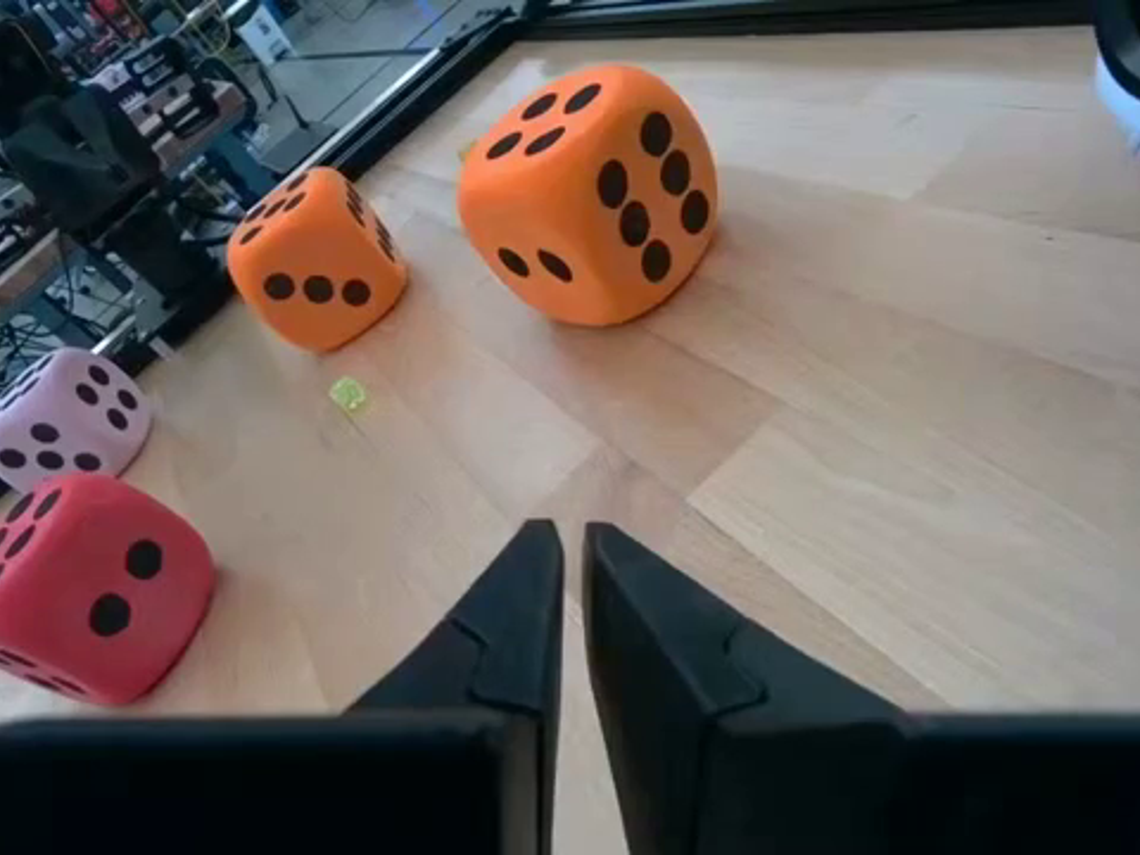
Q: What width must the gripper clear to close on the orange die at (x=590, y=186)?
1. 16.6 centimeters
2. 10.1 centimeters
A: 2.
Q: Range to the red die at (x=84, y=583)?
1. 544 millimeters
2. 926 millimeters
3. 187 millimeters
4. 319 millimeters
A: 4.
